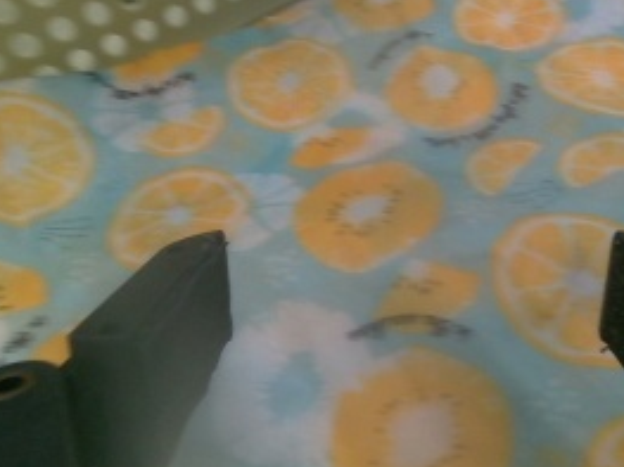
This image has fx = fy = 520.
closer to viewer the spot at (x=312, y=297) vs the spot at (x=115, y=50)	The spot at (x=312, y=297).
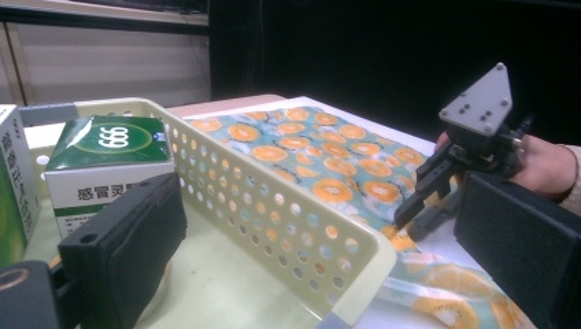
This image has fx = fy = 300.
closer to viewer the spot at (x=487, y=113) vs the spot at (x=558, y=258)	The spot at (x=558, y=258).
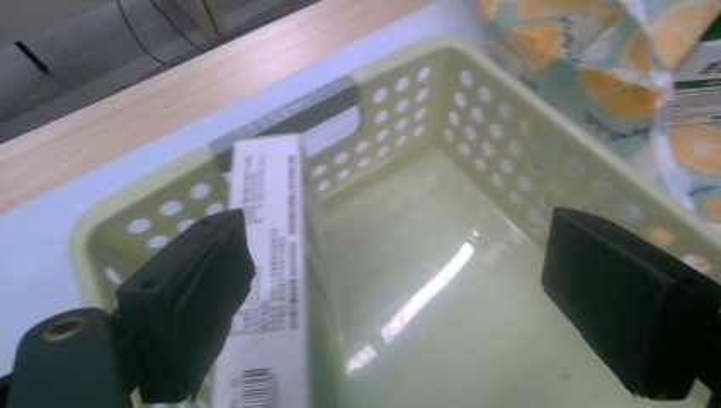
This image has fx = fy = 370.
closer to viewer the spot at (x=327, y=28) vs the spot at (x=53, y=255)	The spot at (x=53, y=255).
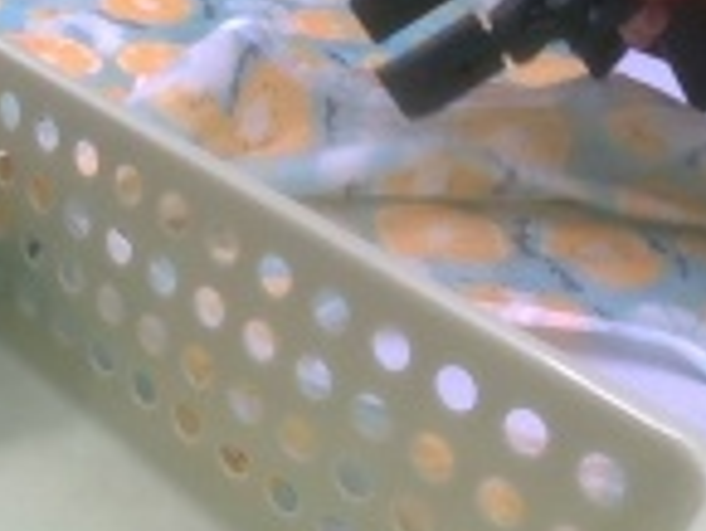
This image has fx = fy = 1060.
closer to viewer the spot at (x=421, y=255) vs the spot at (x=46, y=436)	The spot at (x=46, y=436).
